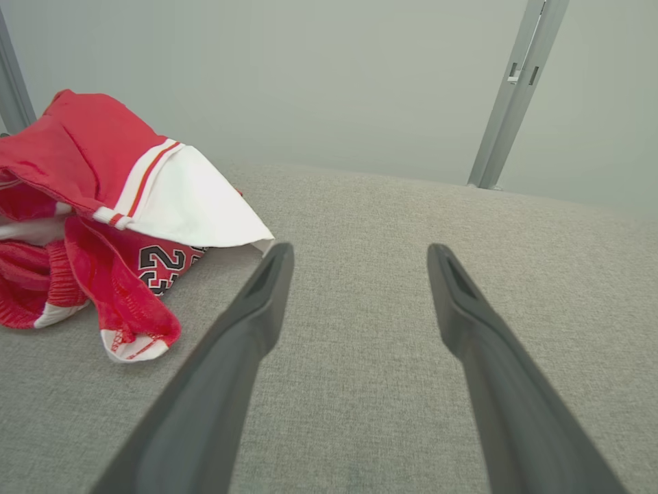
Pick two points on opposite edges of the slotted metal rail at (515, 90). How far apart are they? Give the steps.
Physical size ~ 7.0 cm
Opposite edges: (500, 86), (532, 96)
Size in the image = sqrt((532 - 500)**2 + (96 - 86)**2) = 34 px
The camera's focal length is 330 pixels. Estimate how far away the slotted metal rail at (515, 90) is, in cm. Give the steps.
Distance = focal length * physical size / size in the image = 330 * 7.0 / 34 = 67.9 cm
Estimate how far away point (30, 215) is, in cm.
19.7
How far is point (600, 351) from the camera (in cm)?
23.6
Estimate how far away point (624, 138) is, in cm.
70.9
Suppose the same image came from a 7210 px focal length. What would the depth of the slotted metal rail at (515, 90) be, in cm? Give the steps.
Distance = focal length * physical size / size in the image = 7210 * 7.0 / 34 = 1484.4 cm
